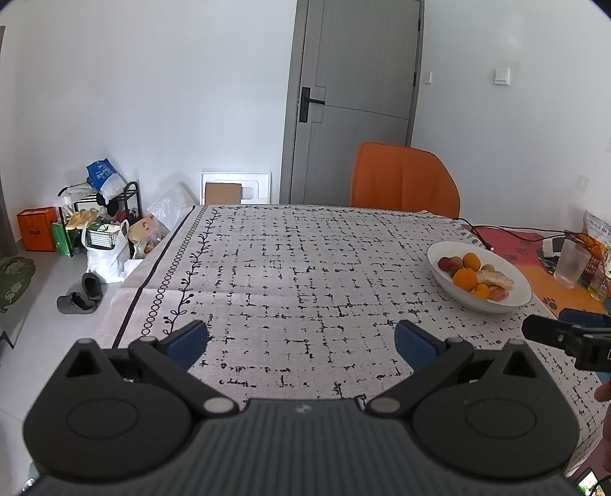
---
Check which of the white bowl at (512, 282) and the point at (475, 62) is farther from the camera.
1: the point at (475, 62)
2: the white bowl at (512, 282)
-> 1
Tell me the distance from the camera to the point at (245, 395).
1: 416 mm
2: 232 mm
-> 2
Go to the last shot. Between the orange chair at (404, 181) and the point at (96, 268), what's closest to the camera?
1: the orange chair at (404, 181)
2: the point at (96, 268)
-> 1
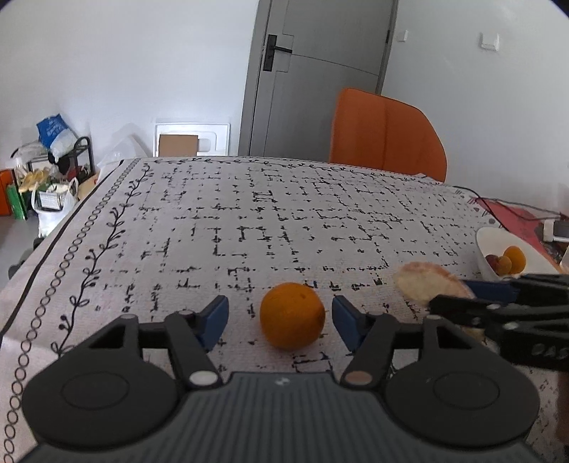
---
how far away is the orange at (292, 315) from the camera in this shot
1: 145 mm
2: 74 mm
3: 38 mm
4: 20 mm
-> 1
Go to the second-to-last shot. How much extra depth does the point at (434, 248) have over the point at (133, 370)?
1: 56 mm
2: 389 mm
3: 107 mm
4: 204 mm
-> 2
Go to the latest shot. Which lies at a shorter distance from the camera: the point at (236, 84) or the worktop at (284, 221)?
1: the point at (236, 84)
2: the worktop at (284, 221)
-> 2
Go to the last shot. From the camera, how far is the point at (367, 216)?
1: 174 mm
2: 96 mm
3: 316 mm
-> 3
